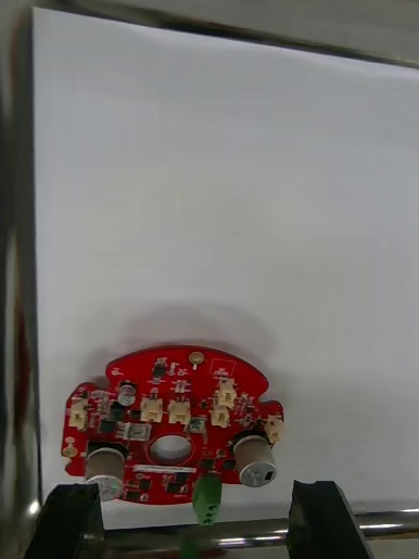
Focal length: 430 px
### Along the viewing direction, how far away is the round red circuit board located at (173, 426)?
Approximately 17.4 cm.

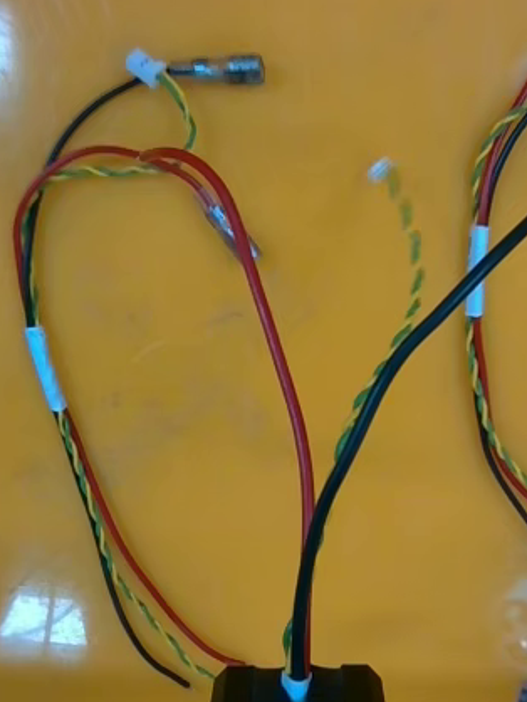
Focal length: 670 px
### Along the viewing direction, how far away is pixel (158, 304)?
Approximately 17.8 cm.

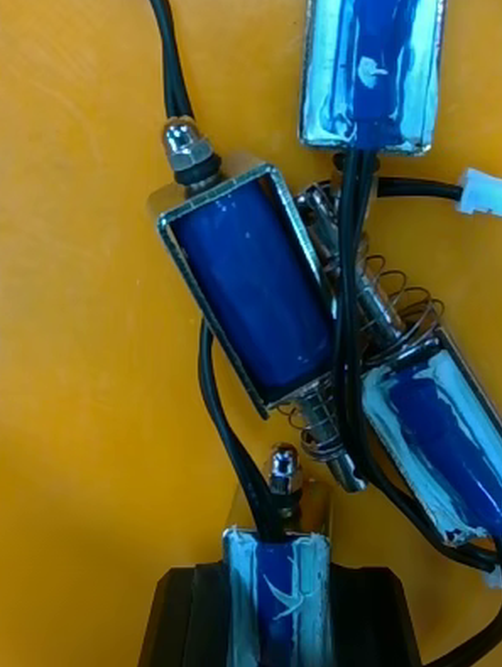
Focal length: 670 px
### Along the viewing direction, how far away is pixel (318, 29)?
Approximately 7.0 cm.

